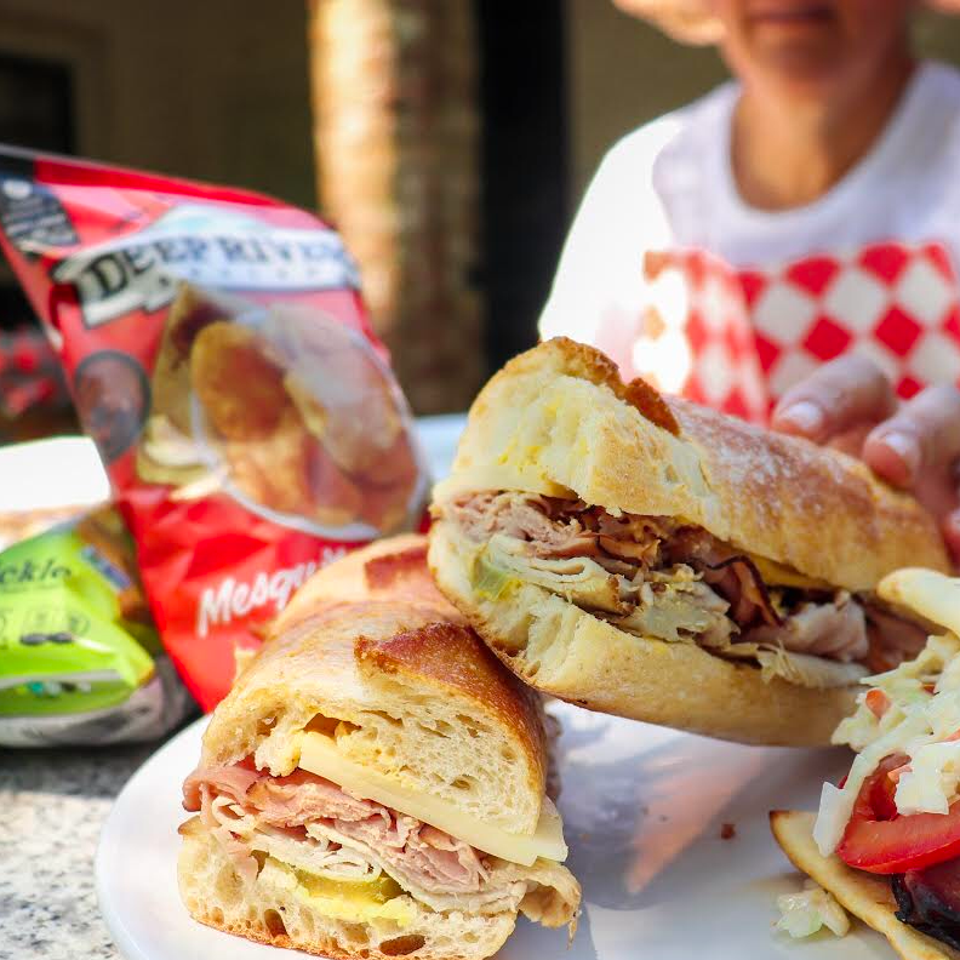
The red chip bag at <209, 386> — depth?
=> 602 mm
